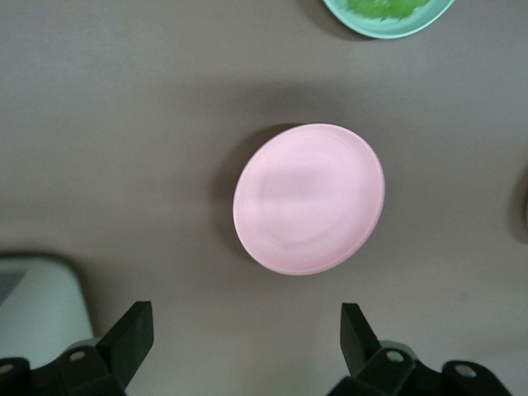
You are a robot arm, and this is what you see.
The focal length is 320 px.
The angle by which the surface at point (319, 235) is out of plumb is 78°.
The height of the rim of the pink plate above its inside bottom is 2.2 centimeters.
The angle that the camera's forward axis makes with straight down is 24°.
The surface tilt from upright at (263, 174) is 76°.
